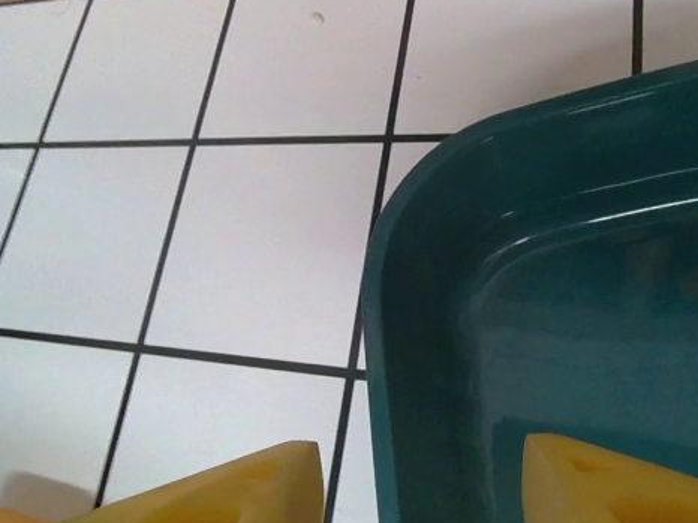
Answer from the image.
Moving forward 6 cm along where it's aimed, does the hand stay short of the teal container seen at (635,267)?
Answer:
Yep
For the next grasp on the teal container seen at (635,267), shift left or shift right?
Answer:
right
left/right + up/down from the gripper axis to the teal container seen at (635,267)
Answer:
7.7 cm to the right, then 2.4 cm down
